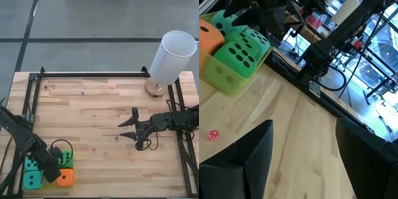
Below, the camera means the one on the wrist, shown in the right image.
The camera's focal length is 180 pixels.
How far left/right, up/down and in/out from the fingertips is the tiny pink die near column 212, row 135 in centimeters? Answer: 14.1 centimeters left, 10.7 centimeters down, 16.1 centimeters forward
